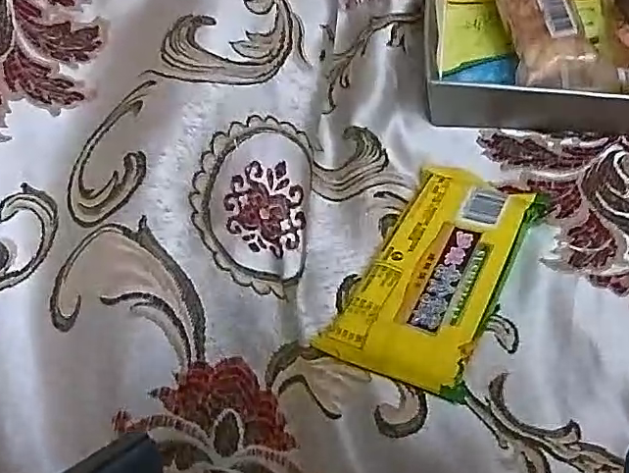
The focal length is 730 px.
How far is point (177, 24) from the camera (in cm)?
31.4
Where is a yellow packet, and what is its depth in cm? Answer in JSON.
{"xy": [413, 320], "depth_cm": 27.1}
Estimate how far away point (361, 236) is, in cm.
31.2
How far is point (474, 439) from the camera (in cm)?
25.2
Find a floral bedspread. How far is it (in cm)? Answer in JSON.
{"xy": [22, 143], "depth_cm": 28.3}
